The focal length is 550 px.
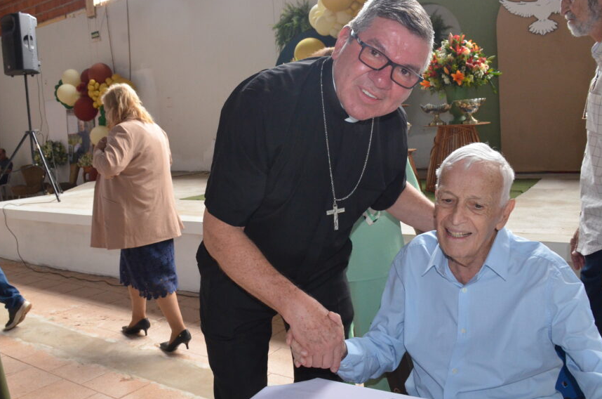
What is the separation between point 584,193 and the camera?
6.30 feet

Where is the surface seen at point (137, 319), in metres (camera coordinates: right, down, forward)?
(-1.05, 0.77, 3.52)

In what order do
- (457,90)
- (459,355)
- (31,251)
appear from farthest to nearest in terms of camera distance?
(31,251), (457,90), (459,355)

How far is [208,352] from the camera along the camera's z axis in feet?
5.20

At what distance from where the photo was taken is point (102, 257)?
16.5 feet

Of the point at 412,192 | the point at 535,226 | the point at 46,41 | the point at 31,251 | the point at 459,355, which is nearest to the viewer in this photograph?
the point at 459,355

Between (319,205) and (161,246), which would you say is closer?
(319,205)

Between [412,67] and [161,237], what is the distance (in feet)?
7.52

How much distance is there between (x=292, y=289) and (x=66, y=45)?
11.0 metres

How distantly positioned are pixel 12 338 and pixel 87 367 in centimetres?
83

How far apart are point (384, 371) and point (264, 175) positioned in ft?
1.95

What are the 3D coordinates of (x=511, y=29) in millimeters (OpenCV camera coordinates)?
(2143, -1724, 5667)

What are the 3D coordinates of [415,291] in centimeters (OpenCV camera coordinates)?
(29, 23, 141)

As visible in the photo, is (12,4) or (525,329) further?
(12,4)

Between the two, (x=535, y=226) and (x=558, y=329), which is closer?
(x=558, y=329)

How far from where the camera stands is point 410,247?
149cm

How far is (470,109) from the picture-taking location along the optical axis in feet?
13.9

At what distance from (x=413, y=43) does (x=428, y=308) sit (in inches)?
25.2

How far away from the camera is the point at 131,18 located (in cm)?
956

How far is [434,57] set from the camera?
4.15 m

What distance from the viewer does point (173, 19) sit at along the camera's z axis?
357 inches

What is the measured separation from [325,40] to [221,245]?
5242 mm

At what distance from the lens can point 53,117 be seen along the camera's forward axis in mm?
11094
